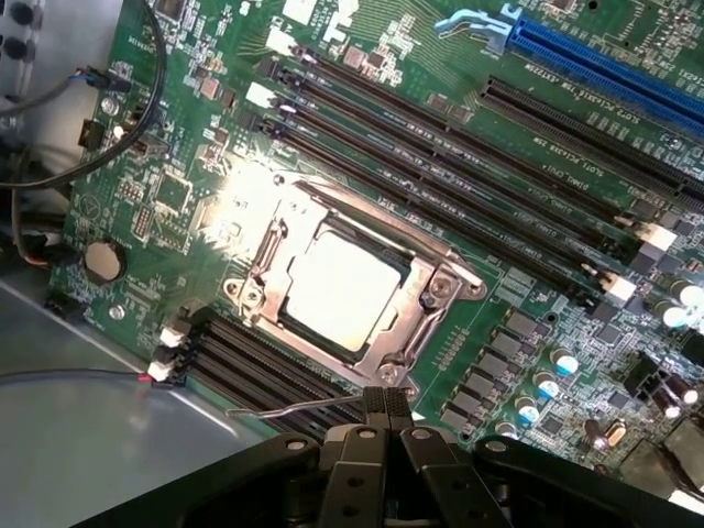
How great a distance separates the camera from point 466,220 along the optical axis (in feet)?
0.55

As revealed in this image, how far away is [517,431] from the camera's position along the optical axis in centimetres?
18.4

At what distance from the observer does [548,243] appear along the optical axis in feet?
0.53

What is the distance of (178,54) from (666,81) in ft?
0.61

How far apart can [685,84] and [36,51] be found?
11.15 inches

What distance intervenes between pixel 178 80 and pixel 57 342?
13.8 centimetres

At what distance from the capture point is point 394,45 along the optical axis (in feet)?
0.53

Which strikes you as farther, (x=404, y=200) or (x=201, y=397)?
(x=201, y=397)

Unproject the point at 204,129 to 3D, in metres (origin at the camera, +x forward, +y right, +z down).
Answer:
(0.187, -0.064, -0.061)

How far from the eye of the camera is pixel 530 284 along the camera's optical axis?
169 mm

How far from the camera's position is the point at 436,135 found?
0.535 ft

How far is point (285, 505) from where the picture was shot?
9.5 centimetres

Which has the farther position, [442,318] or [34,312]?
[34,312]

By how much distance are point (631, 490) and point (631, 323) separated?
0.333ft

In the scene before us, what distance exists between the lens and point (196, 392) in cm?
21.6

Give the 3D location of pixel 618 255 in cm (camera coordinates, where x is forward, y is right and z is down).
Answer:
(14.9, 9.3, -0.5)

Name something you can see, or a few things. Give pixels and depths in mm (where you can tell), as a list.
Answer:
- thin wire socket lever (287, 410)
- cpu (331, 288): 181 mm
- green motherboard (177, 187): 196 mm

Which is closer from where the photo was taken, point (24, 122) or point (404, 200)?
point (404, 200)
